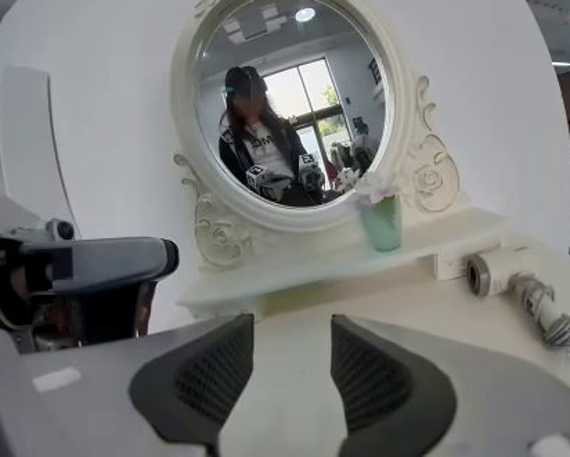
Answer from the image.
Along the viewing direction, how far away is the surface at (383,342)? about 7.3 centimeters
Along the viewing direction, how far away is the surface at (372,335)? about 8.0 centimeters
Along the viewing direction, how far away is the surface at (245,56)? about 40.0 centimeters
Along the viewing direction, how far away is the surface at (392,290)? about 39.1 centimeters
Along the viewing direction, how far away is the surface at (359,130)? about 41.7 centimeters
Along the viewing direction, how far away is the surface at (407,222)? about 42.9 centimeters
